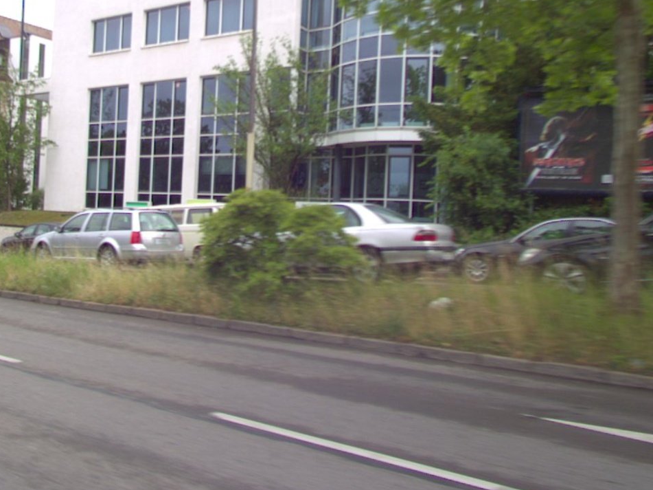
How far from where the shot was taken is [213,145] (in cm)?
2941

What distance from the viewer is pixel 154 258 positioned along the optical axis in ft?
39.6

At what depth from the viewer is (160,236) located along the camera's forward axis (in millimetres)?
14632

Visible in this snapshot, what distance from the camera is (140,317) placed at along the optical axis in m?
11.2

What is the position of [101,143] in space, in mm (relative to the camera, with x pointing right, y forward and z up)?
(-11092, 32558, 4873)

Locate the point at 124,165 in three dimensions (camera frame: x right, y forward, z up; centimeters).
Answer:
(-1098, 3605, 421)

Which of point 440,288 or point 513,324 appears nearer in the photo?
point 513,324

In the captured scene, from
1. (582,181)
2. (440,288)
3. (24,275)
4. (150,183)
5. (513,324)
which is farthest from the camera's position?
(150,183)

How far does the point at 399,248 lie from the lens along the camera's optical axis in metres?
11.5

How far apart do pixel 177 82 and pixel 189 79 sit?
2.31ft

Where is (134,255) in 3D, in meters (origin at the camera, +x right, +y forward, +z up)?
(-4.07, 14.12, -0.23)

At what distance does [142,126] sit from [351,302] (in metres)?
24.5

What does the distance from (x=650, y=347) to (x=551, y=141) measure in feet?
43.1

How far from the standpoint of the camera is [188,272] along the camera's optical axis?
11.9m

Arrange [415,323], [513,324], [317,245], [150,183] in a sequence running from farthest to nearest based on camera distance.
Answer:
[150,183], [317,245], [415,323], [513,324]

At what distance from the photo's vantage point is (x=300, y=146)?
79.6 ft

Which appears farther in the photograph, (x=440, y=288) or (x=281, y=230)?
(x=281, y=230)

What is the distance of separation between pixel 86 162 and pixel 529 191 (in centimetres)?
2204

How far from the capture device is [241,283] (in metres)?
11.3

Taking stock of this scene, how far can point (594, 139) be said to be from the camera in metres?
19.3

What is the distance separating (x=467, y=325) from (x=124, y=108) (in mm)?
30937

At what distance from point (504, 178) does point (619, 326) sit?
40.7 feet
